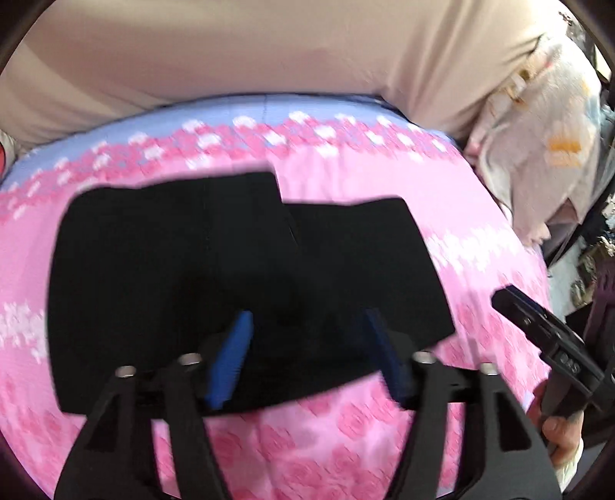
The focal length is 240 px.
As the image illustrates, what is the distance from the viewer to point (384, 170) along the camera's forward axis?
339 millimetres

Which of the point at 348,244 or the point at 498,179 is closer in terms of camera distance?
the point at 348,244

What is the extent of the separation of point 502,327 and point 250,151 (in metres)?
0.42

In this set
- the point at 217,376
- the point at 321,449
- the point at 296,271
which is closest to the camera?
the point at 217,376

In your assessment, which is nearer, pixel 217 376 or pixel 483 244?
pixel 217 376

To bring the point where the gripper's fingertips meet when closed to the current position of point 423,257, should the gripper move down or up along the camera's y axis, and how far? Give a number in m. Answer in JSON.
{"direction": "up", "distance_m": 0.029}

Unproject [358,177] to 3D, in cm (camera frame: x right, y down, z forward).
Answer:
(7.3, -10.4, 31.5)

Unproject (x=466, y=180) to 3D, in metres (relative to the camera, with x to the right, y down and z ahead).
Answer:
(0.338, -0.151, 0.404)

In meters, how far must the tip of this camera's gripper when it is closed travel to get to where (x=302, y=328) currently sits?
0.05

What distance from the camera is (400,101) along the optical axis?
432 millimetres

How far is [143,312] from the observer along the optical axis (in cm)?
15.1

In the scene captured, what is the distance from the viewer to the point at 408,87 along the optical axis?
15.20 inches

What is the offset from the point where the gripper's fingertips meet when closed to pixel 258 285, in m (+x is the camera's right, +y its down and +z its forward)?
(-0.038, -0.007, 0.055)

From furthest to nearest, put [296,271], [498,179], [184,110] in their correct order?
[498,179], [184,110], [296,271]

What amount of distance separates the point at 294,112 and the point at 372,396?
443 millimetres

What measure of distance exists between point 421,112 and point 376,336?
55.0 centimetres

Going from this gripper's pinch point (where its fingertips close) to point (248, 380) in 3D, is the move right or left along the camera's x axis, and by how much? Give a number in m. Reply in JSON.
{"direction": "left", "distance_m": 0.042}

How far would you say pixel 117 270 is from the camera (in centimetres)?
16.0

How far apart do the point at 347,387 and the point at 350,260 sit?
0.11 m

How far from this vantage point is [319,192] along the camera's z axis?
11.09 inches

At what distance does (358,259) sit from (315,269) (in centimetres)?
4.5

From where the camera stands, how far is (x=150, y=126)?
0.31 m

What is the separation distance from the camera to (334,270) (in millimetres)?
208

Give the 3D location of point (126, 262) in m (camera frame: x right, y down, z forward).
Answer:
(-0.159, 0.010, 0.165)

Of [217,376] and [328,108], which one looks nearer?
[217,376]

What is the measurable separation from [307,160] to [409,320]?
0.797ft

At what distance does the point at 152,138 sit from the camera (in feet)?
0.96
